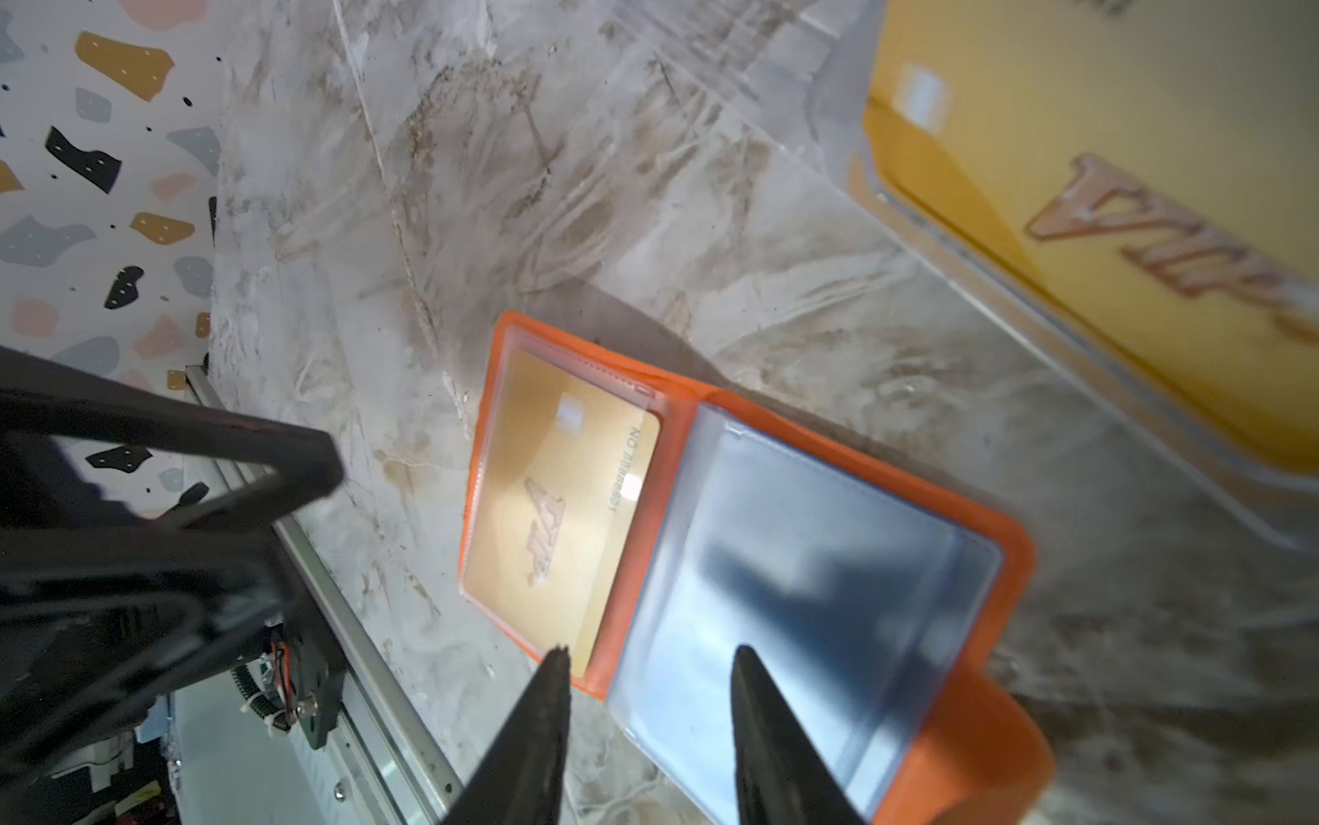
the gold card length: 3.3 inches
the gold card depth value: 5.3 inches
